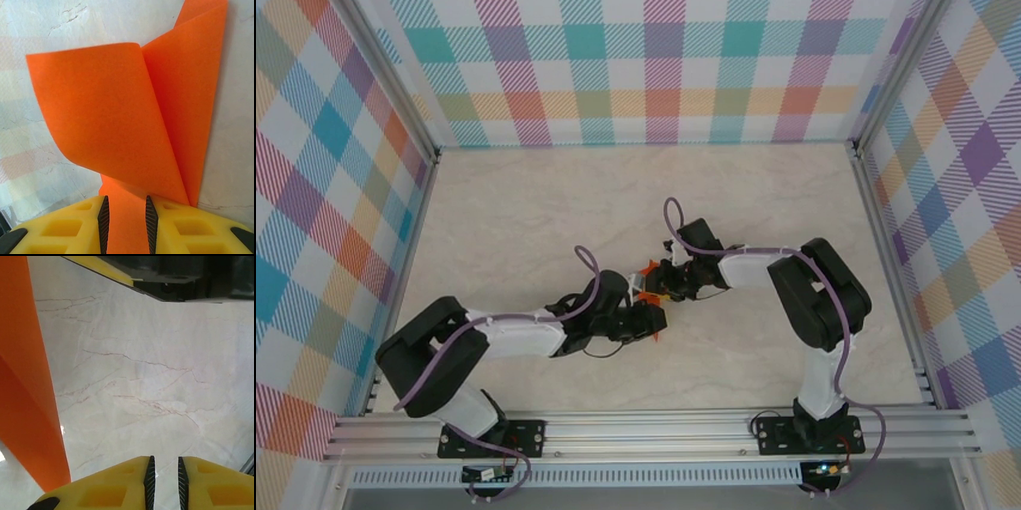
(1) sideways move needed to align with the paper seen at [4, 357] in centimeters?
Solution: For the paper seen at [4, 357]: 6.3cm left.
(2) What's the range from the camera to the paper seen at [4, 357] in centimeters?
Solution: Depth: 9.9cm.
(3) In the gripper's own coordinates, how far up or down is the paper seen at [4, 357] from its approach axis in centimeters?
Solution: Moving 3.4cm up aligns it.
